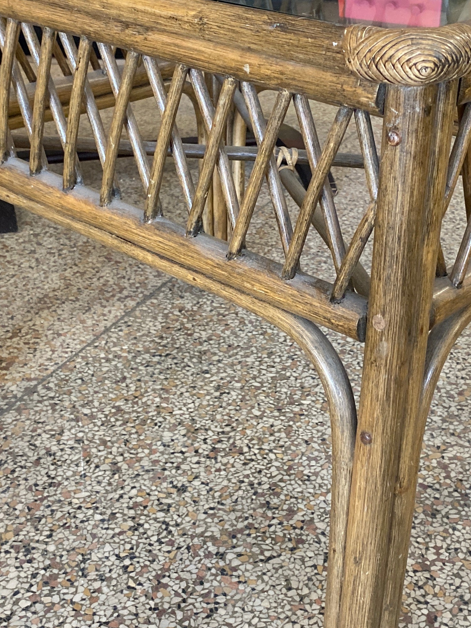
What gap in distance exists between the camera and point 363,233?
0.61 metres

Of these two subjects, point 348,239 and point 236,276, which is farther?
point 348,239

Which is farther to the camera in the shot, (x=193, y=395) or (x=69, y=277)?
(x=69, y=277)

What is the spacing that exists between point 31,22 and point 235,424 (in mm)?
568

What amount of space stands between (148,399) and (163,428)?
69 millimetres

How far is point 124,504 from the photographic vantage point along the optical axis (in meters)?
1.02

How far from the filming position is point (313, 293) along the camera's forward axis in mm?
657

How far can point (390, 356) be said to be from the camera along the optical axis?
603 mm

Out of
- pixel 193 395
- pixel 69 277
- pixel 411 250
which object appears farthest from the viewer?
pixel 69 277

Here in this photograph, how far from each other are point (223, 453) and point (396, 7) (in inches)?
24.3

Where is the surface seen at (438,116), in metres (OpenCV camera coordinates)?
(0.12, -0.12, 0.54)

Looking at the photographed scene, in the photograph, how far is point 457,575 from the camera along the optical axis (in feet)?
3.01

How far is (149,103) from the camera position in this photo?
8.00 ft

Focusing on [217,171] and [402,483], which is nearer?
[402,483]

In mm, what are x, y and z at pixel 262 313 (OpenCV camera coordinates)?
(22, -1, 706)

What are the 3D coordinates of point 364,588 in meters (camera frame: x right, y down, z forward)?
(0.10, 0.21, 0.69)

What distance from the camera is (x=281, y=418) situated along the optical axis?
1.16 m

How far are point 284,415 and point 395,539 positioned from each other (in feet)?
1.58

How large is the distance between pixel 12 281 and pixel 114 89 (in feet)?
2.61

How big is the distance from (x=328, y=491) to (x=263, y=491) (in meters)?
0.08

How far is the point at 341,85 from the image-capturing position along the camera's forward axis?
55 cm

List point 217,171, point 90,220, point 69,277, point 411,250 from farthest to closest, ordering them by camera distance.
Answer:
point 69,277 > point 217,171 > point 90,220 > point 411,250

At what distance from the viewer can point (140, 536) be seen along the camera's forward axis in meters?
0.97
